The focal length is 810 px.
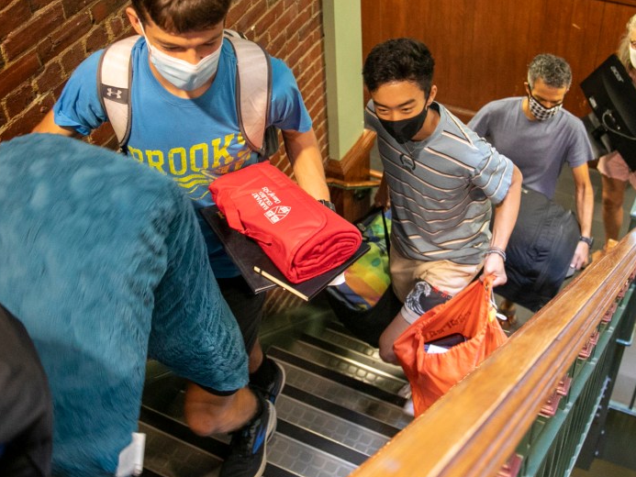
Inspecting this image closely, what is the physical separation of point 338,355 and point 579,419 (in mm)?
1384

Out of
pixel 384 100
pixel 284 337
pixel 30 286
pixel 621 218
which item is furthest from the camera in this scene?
pixel 621 218

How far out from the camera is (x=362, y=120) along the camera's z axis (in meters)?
4.82

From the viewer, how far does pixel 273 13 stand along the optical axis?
3.62 meters

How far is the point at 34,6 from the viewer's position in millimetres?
2468

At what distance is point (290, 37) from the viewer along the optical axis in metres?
3.82

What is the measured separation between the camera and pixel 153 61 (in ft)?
7.14

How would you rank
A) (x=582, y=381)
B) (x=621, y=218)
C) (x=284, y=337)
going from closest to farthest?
(x=582, y=381) < (x=284, y=337) < (x=621, y=218)

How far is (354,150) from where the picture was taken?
471 cm

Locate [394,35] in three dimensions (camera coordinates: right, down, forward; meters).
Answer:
(0.66, -1.75, 6.90)

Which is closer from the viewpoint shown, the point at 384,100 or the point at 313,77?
the point at 384,100

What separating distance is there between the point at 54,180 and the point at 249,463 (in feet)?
5.67

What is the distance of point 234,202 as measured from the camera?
7.73ft

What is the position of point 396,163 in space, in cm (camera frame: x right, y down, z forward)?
(30, -29, 310)

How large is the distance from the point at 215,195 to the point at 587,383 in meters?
1.36

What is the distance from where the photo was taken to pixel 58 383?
1333 mm

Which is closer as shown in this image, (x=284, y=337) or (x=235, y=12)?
(x=235, y=12)

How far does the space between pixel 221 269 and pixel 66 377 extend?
1.30 metres

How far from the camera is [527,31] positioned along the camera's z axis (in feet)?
20.7

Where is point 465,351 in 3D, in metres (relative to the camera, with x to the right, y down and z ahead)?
(0.53, 0.41, 2.95)

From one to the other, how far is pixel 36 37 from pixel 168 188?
1.41 m

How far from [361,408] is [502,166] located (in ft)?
3.94

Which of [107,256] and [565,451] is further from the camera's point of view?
[565,451]
